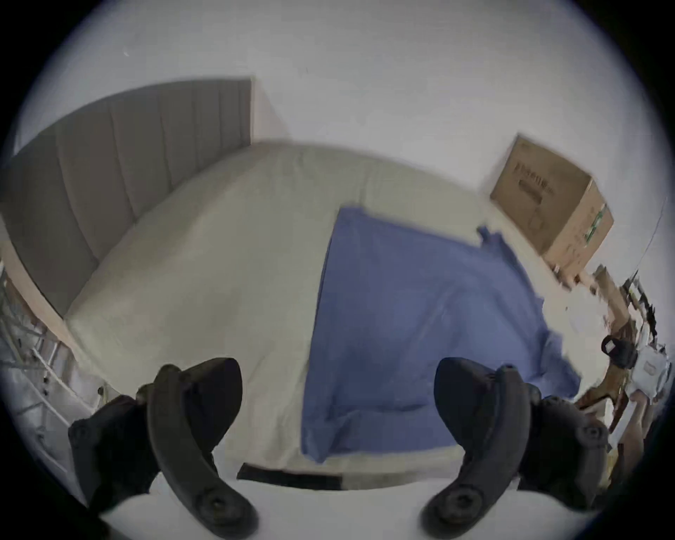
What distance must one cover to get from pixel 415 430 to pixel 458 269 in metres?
0.344

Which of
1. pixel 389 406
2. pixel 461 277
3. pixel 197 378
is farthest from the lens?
pixel 461 277

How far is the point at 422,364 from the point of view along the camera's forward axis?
0.245 m

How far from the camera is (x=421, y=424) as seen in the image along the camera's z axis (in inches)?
7.27

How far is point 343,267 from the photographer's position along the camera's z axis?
0.340 metres

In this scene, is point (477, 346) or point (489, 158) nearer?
point (477, 346)

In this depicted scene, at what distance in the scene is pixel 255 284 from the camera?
0.284m

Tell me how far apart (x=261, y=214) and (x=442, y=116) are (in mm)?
1064

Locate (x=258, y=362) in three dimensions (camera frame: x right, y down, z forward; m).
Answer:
(-0.094, 0.109, 0.210)

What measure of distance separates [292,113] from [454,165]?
96.0cm

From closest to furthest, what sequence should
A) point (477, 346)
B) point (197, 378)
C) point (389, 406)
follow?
point (197, 378), point (389, 406), point (477, 346)

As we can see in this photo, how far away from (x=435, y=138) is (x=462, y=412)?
1221 mm

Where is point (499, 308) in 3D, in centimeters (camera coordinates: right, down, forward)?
(35.5, 8.3, 34.2)

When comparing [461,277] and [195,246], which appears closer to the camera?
[195,246]

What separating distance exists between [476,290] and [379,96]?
0.993 m

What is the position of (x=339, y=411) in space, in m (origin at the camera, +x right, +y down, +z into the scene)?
(0.001, 0.158, 0.189)

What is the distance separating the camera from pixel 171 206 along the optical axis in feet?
1.288

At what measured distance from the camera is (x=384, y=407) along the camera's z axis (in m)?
0.198

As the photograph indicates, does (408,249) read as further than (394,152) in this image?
No

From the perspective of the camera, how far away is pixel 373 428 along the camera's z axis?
17.8 centimetres

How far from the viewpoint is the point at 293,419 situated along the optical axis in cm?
17.3

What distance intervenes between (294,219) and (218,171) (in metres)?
0.430

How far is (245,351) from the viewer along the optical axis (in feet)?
0.706
